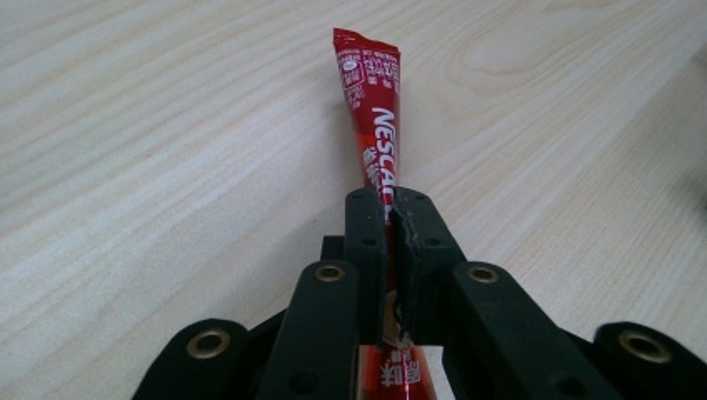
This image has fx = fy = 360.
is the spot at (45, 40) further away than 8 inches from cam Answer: no
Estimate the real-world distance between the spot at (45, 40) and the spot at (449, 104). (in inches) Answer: around 6.5 inches
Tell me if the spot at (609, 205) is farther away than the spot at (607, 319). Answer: yes
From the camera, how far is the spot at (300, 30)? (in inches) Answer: around 6.4 inches
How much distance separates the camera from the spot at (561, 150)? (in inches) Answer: around 6.2 inches
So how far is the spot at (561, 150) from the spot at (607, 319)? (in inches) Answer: around 2.8 inches
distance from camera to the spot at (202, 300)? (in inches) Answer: around 4.4 inches
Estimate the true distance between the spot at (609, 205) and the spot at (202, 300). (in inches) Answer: around 6.3 inches
